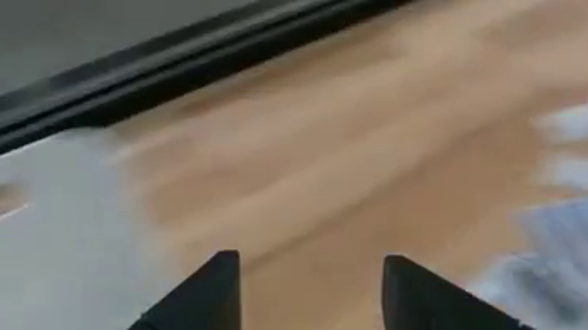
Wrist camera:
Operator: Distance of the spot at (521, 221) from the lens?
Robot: It's 30.5 cm away.
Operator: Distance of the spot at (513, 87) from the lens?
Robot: It's 38.0 cm away.
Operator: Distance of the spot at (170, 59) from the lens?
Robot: It's 36.6 cm away.
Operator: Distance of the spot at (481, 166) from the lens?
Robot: It's 33.2 cm away.
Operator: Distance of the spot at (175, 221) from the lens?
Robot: It's 29.7 cm away.
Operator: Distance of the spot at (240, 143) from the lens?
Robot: It's 33.7 cm away.
